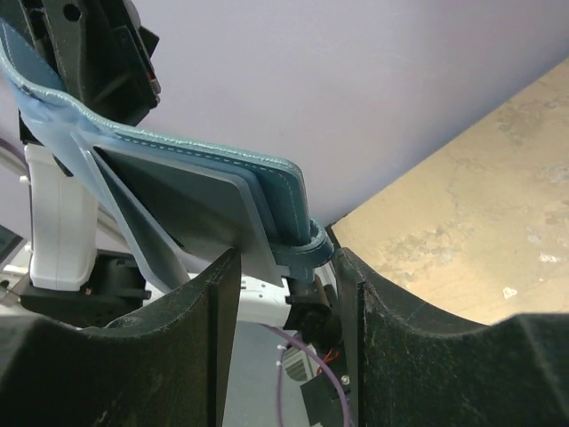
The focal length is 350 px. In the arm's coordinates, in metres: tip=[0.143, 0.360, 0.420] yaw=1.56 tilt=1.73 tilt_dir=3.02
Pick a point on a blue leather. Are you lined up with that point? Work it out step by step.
Blue leather: at (52, 111)
Where the gripper would land, going straight down: (287, 255)
Offset right in the image ≈ -0.037 m
Offset up in the image ≈ 0.018 m
Image right, in the arm's axes = (cos(yaw), sin(yaw)) = (cos(1.56), sin(1.56)) = (0.011, 1.000)
Image up, in the arm's axes = (-sin(yaw), cos(yaw)) = (-1.000, 0.011)
Move = offset right * image right + offset up * image up = -0.037 * (0.011, 1.000) + 0.018 * (-1.000, 0.011) = (-0.018, -0.037) m
Goal = tip + move = (0.143, 0.360) + (-0.018, -0.037) = (0.125, 0.323) m
Length of the move = sqrt((-0.018)^2 + (-0.037)^2) = 0.041 m
Lined up (within 0.02 m)? 0.041 >= 0.02, so no
